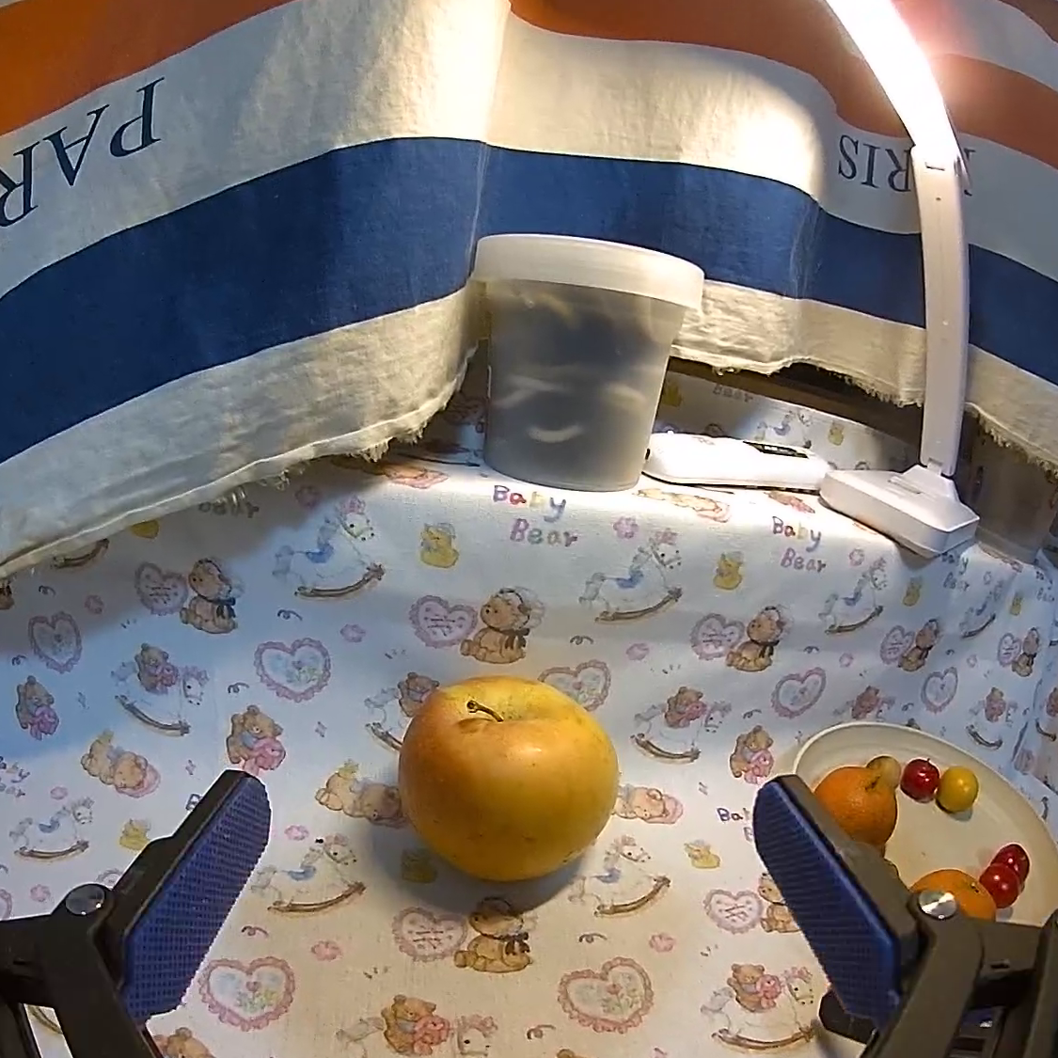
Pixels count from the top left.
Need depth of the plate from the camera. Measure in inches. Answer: Roughly 9.5 inches from the viewpoint.
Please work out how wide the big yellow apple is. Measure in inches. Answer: Something like 3.3 inches.
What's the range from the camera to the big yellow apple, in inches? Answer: Depth: 7.7 inches.
